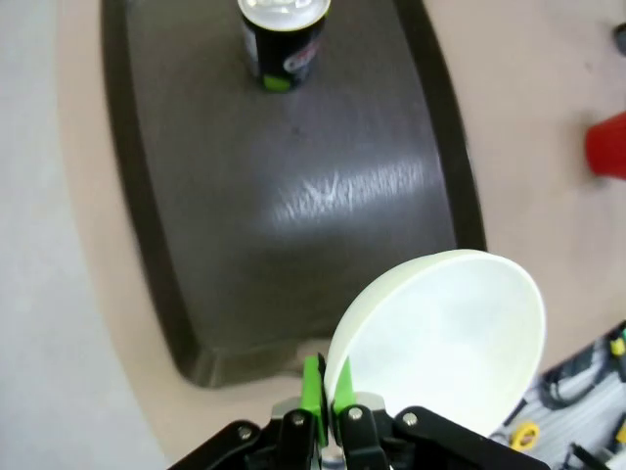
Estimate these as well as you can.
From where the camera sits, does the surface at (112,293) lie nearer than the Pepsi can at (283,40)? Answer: No
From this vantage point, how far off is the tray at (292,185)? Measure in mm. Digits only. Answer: 279
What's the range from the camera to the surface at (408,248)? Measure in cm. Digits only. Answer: 31.2
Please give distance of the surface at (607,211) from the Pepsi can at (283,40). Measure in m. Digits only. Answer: 0.404
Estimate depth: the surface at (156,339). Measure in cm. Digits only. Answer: 28.0
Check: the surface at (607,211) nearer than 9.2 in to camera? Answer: No
